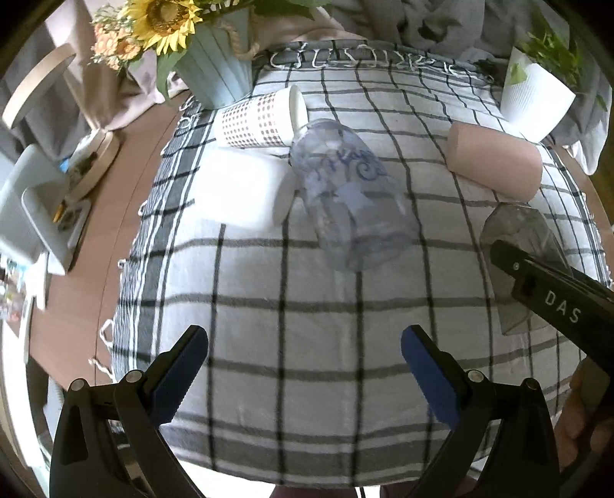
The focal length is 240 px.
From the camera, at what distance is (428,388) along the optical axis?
0.07m

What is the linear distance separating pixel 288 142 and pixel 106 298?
27.9 cm

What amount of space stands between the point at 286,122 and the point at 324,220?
0.12 metres

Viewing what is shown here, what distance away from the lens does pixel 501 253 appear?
0.395 feet

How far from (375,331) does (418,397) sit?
66 millimetres

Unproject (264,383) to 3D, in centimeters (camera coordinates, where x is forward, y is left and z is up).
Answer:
(16.2, 3.0, -9.5)

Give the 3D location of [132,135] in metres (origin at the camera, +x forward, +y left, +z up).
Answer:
(0.350, 0.364, 0.267)

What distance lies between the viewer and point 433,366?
75 millimetres

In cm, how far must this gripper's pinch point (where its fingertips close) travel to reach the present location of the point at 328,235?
5.6

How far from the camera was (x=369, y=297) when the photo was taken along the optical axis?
17.9cm

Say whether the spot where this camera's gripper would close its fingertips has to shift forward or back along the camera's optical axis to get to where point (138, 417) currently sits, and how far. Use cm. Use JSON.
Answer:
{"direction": "back", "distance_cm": 8.6}

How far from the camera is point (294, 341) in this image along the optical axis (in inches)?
6.78

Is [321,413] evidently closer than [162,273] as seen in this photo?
Yes

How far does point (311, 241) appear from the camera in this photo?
20.2cm

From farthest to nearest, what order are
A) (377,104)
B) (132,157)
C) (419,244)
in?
1. (132,157)
2. (377,104)
3. (419,244)

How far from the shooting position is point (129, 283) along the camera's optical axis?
20.8 cm

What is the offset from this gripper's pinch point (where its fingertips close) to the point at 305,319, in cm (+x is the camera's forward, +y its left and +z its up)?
(4.7, -0.1, -1.1)

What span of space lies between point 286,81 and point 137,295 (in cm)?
39.8

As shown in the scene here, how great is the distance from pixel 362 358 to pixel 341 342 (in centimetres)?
2.0

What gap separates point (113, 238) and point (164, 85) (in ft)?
0.69

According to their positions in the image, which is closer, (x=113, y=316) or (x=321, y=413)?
(x=321, y=413)

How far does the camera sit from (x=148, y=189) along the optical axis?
0.26 m

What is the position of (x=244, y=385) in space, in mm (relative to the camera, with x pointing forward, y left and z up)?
(163, 47, -98)

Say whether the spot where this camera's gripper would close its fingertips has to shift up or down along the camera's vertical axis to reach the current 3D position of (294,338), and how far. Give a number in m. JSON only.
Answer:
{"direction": "down", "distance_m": 0.025}

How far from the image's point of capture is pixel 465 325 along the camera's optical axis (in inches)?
6.23

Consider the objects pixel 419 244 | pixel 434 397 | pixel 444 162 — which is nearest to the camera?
pixel 434 397
